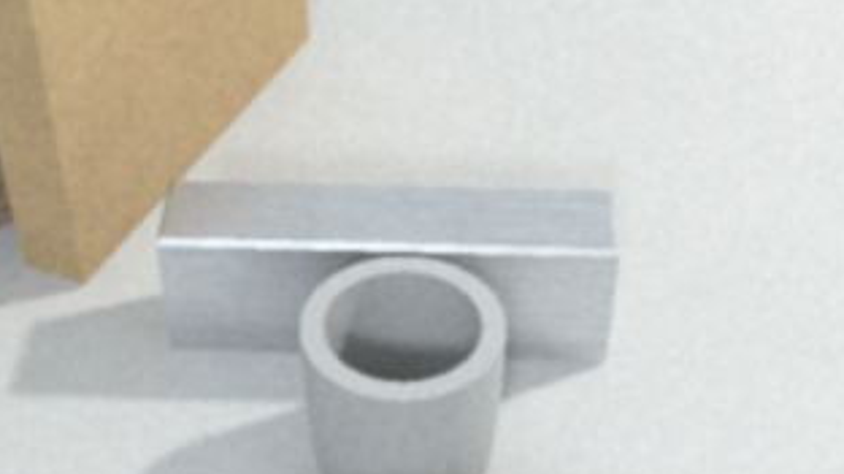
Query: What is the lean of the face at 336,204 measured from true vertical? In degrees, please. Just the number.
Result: 90
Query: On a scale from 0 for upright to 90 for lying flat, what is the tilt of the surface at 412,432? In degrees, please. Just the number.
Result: 1
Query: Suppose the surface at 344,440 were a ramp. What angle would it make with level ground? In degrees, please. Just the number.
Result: 88
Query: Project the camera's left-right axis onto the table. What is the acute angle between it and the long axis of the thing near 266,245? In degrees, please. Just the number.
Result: 2
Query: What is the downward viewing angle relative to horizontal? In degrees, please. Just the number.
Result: 41
